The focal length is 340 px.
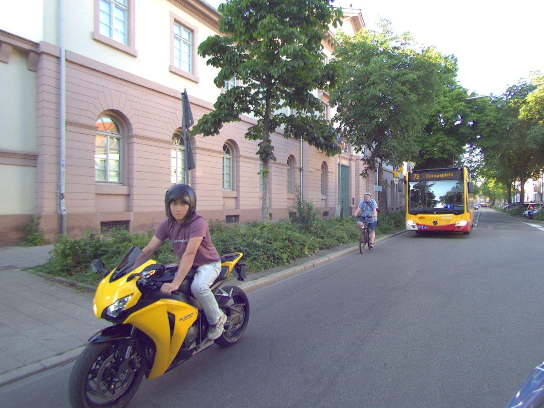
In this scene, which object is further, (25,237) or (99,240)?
(25,237)

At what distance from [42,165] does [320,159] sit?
17.6 meters

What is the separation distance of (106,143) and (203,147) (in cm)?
418

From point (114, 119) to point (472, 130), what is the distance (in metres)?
29.1

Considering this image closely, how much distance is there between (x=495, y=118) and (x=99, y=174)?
98.4ft

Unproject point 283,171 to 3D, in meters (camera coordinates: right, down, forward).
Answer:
(0.70, -1.93, 20.72)

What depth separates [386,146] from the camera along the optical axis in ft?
59.9

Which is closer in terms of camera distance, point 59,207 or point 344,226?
point 59,207

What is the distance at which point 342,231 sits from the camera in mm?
12662

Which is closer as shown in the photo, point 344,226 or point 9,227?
point 9,227

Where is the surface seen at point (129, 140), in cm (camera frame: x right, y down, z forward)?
(-502, -217, 1197)

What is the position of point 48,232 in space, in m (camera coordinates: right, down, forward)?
(-6.28, 0.77, 9.56)

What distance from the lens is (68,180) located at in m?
10.1

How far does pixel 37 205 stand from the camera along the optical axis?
31.8 feet

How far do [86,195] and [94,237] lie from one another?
370 cm

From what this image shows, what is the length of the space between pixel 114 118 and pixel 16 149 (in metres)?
3.25

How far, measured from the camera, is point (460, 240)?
42.2 feet

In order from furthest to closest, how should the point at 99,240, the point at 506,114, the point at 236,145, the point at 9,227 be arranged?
the point at 506,114 → the point at 236,145 → the point at 9,227 → the point at 99,240

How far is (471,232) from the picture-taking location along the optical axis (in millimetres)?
15783

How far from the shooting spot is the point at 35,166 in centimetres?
972

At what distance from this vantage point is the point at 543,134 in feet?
82.3

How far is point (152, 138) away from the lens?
12.6m

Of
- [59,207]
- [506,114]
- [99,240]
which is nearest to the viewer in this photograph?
[99,240]
